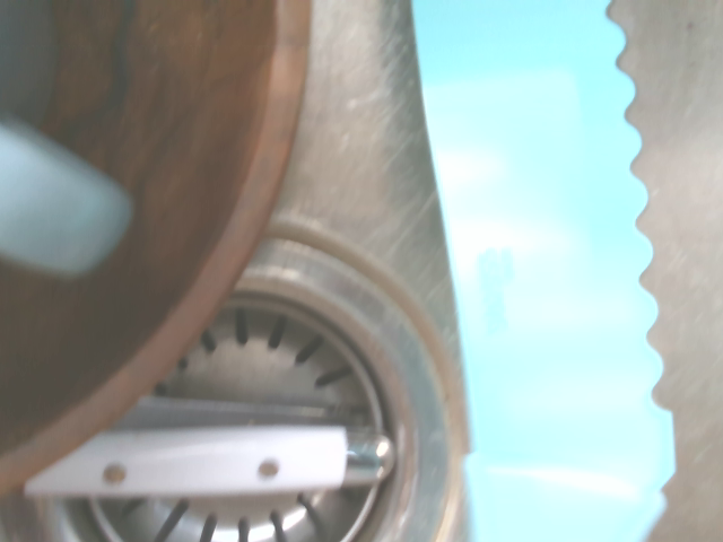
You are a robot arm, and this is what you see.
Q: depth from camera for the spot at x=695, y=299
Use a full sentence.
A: From the look of it, the spot at x=695, y=299 is 7.1 inches from the camera.
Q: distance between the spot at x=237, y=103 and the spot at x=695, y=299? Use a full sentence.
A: From the spot at x=237, y=103 to the spot at x=695, y=299 it is 5.0 inches.
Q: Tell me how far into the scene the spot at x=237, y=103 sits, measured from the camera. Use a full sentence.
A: Along the camera's viewing axis, the spot at x=237, y=103 is 5.0 inches out.
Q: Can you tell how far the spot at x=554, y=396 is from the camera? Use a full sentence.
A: From the viewpoint of this photo, the spot at x=554, y=396 is 7.1 inches away.
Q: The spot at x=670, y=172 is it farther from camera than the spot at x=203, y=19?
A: yes
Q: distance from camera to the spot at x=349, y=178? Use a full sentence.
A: Looking through the camera, the spot at x=349, y=178 is about 6.6 inches away.
